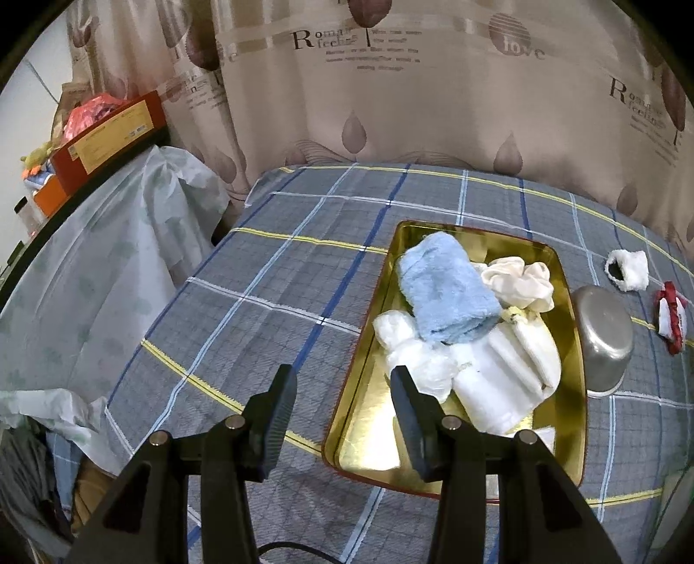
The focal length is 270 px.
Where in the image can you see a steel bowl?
(603, 339)

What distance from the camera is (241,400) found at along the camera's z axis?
0.686 ft

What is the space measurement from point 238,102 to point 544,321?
0.56 m

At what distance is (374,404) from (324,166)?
0.46m

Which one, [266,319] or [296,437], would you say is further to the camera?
[266,319]

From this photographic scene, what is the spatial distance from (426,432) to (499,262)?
0.18 m

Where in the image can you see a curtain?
(391, 87)

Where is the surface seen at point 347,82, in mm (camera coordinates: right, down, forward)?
(10, -380, 351)

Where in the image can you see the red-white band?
(674,318)

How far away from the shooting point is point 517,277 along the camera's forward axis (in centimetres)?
17.5

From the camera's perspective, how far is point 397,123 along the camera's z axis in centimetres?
38.6

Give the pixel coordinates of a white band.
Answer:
[629,269]

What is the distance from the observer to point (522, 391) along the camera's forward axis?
144mm

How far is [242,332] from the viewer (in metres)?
0.26

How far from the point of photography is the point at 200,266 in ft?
1.12

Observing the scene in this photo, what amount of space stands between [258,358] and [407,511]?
18.2 centimetres

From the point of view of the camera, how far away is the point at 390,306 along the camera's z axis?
24.2 centimetres

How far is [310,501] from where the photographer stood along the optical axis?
0.15 metres

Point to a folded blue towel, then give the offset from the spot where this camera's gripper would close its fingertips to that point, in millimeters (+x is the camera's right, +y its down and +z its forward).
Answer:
(447,286), offset (79, -44, 57)

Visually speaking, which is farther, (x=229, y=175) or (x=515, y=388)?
(x=229, y=175)

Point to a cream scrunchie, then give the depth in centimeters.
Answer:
(521, 278), 17.3 centimeters

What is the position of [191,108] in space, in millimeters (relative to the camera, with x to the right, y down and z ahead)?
(-291, -370, 355)

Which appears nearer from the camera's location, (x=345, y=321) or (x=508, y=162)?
(x=345, y=321)
